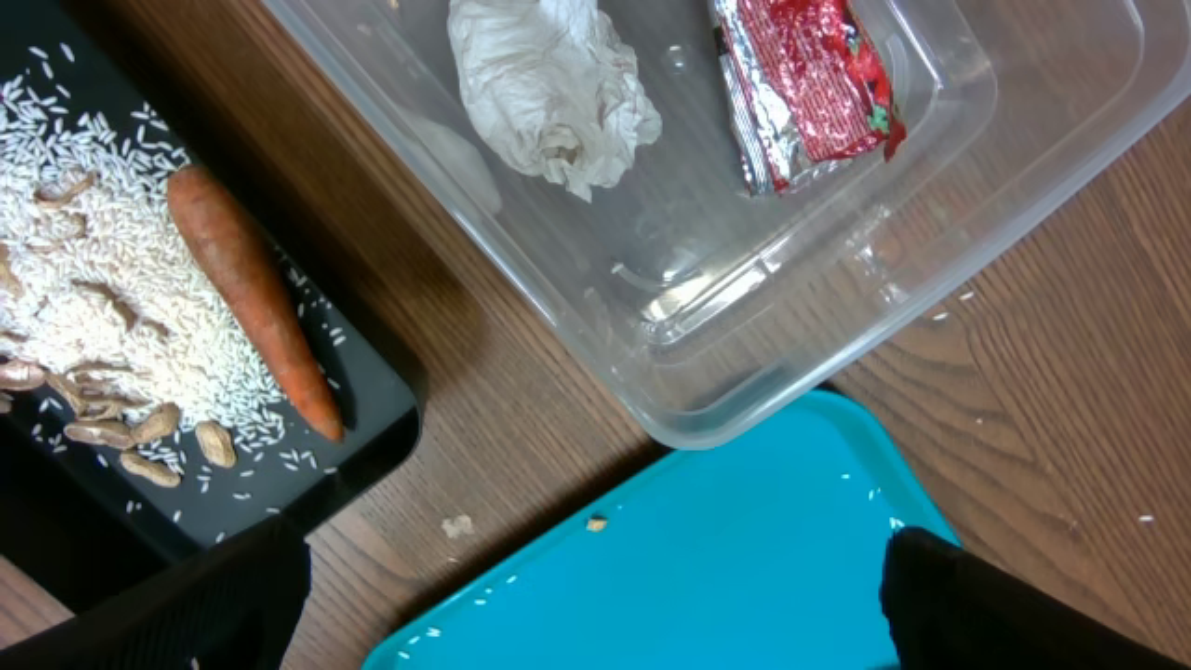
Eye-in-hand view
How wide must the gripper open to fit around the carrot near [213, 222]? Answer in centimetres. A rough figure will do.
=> Around 2 cm
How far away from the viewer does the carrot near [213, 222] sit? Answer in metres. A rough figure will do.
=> Around 0.23 m
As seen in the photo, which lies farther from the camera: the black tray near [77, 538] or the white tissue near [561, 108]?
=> The black tray
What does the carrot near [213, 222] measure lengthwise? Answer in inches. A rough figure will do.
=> Around 5 in
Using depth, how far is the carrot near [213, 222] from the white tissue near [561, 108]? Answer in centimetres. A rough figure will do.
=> Around 14 cm
